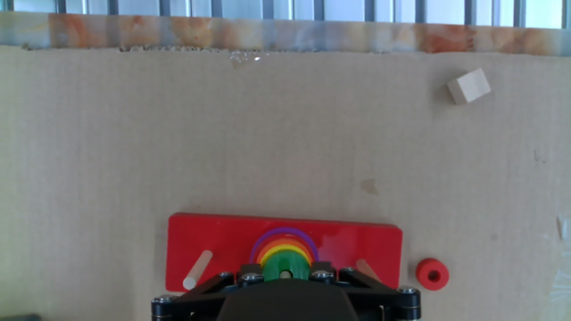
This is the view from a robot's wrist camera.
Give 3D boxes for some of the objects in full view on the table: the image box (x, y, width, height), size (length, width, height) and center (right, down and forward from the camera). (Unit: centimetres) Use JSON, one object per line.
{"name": "wooden cube", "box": [448, 69, 43, 35], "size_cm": [2.2, 1.9, 2.2], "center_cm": [13.8, -5.5, 30.8]}

